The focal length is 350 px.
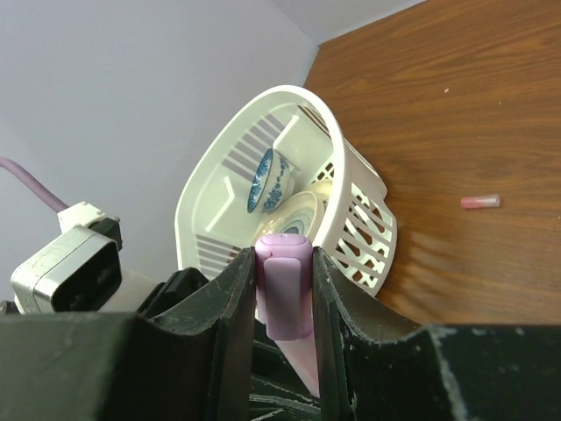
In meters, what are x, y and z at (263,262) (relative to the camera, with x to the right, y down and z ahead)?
(-0.009, 0.018, 0.133)

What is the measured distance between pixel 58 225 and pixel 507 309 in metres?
0.673

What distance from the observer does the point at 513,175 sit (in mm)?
379

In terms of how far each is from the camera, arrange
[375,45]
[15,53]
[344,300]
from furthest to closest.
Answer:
[375,45], [15,53], [344,300]

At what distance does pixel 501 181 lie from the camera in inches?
15.18

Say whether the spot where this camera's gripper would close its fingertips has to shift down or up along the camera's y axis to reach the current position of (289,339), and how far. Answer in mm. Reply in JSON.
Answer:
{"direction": "down", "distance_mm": 35}

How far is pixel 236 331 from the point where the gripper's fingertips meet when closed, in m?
0.068

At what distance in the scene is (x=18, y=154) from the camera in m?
0.553

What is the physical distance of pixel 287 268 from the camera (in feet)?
0.430

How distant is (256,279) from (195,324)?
0.212 ft

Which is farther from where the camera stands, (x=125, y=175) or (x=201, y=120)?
(x=201, y=120)

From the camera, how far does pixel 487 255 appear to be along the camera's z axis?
36.6 cm

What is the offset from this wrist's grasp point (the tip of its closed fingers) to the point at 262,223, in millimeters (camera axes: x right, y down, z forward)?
(-43, -5, 471)

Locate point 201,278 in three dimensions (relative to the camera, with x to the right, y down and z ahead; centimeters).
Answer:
(-5.3, 3.8, 21.2)

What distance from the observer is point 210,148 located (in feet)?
2.109

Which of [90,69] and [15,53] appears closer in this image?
[15,53]

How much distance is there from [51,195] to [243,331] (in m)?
0.184

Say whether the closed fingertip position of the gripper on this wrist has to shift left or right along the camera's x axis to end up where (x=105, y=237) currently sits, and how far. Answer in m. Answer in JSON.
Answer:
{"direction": "left", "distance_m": 0.091}

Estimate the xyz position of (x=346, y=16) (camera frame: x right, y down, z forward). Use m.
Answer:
(0.126, -0.426, 0.729)

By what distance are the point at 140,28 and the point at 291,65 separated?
13.54 inches

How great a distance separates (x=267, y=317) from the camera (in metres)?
0.142

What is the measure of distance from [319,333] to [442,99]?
0.487 m

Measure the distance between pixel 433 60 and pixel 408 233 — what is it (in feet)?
0.958

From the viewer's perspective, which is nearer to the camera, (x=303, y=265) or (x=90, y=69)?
(x=303, y=265)

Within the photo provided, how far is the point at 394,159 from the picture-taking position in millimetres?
518

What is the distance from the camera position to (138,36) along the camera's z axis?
0.630m

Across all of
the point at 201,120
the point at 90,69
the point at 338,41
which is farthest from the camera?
the point at 338,41
